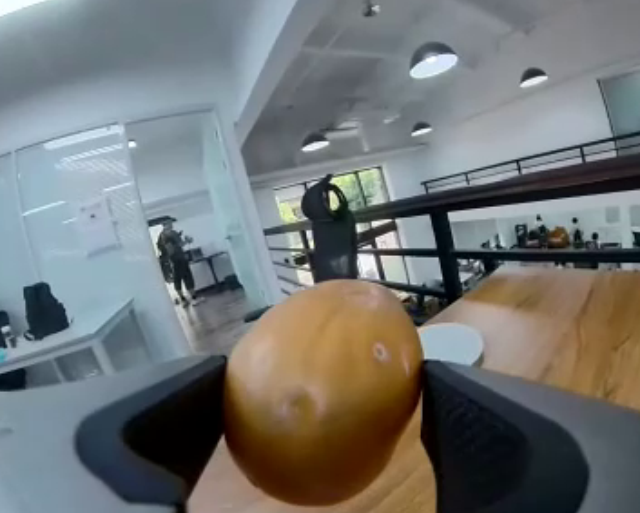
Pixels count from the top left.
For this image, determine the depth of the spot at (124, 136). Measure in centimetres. 210 centimetres.
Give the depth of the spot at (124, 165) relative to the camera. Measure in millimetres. 2124 millimetres.
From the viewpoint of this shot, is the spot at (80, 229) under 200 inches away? Yes.
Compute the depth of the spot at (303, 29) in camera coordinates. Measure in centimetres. 133 centimetres.
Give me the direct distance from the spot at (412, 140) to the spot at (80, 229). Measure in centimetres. 662 centimetres.
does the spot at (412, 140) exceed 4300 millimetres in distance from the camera Yes.
